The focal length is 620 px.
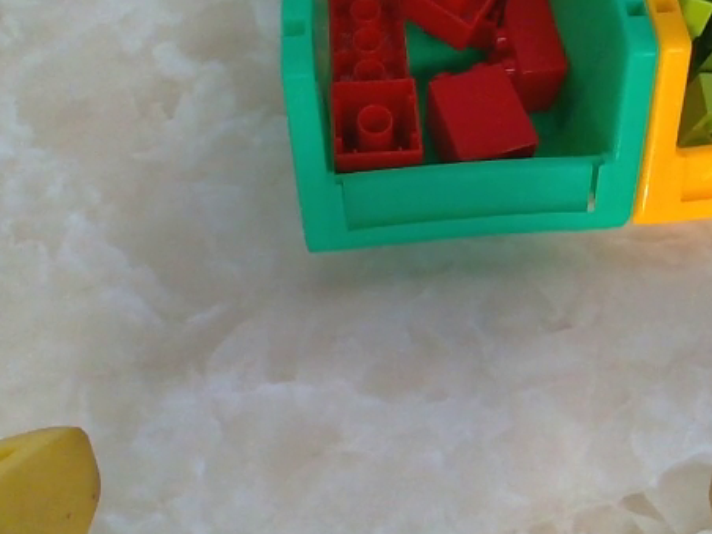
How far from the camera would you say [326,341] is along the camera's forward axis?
0.243 meters

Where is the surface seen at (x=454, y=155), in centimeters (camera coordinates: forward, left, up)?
(23.4, -3.8, 4.3)

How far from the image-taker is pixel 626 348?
9.43 inches

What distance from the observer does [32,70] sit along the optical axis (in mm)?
285

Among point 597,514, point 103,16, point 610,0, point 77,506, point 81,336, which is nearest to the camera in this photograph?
point 77,506

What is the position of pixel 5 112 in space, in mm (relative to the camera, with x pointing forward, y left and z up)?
(278, 154, 68)

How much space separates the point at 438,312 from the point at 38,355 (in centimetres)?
15.4

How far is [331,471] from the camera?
228 mm

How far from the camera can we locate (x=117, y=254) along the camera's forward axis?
0.841ft

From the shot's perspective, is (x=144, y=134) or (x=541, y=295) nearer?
(x=541, y=295)

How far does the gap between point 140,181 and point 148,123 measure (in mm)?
28

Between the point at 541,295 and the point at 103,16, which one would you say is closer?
the point at 541,295

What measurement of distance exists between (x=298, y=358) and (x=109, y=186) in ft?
0.359

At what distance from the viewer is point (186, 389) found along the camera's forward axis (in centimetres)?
23.9

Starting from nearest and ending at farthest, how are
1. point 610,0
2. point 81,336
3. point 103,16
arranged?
point 610,0 < point 81,336 < point 103,16

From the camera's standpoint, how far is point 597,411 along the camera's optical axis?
23.2cm

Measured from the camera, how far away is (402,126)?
0.229 m

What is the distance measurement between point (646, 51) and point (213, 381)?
0.628 ft

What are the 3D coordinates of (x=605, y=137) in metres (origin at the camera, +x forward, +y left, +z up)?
(0.212, -0.089, 0.046)

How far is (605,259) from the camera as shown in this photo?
251mm

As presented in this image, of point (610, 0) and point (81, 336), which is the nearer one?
point (610, 0)

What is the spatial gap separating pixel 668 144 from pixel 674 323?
0.078 meters

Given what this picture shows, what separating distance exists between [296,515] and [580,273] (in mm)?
144
